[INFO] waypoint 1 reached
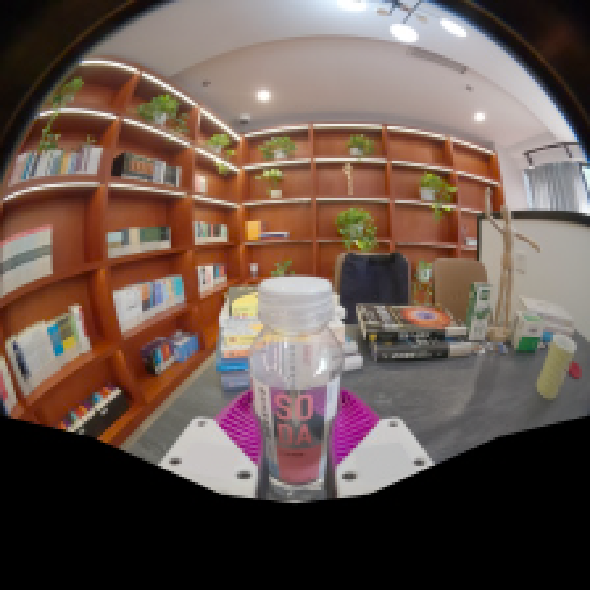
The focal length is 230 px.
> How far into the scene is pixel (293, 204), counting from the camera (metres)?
around 2.42 m
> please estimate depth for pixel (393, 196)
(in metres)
around 2.02 m
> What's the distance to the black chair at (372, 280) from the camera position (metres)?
around 1.02 m
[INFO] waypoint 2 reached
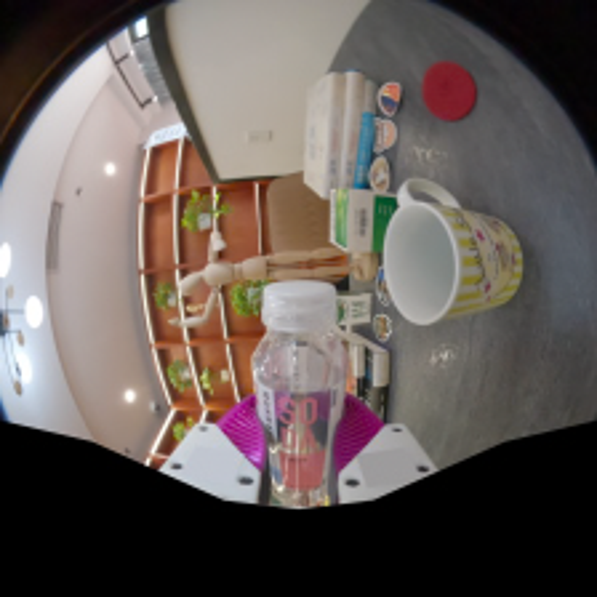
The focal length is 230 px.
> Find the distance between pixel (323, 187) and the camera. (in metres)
around 0.35 m
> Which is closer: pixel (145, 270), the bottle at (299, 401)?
the bottle at (299, 401)
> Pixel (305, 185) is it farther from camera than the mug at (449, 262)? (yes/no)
yes
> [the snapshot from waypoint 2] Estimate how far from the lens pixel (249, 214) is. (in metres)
around 2.29 m
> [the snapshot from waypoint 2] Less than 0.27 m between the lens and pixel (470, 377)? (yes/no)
yes
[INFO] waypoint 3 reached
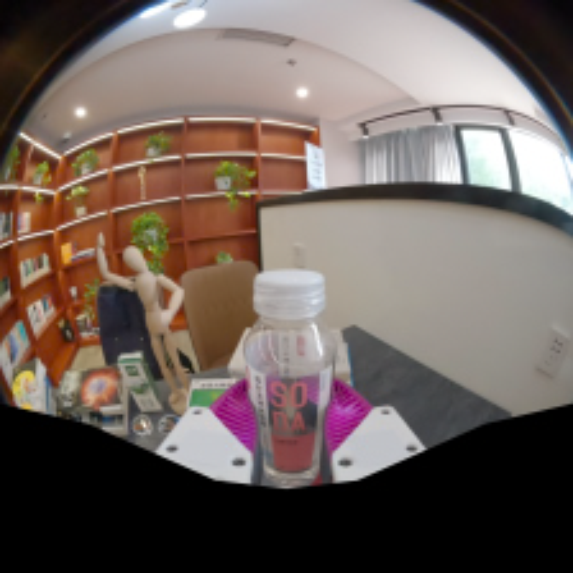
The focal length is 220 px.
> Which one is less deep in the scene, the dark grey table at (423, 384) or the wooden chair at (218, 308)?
the dark grey table
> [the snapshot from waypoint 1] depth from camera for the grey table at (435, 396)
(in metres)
around 0.27 m
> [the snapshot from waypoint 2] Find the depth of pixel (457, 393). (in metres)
around 0.19 m
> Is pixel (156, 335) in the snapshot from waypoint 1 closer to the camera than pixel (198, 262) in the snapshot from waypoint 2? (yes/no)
yes
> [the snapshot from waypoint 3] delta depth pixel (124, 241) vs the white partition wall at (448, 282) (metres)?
around 1.44 m
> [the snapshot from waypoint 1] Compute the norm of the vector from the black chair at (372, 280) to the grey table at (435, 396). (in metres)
around 0.80 m
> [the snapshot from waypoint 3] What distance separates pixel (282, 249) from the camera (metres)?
around 1.05 m
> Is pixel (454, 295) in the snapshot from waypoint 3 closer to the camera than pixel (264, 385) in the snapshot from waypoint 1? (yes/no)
no
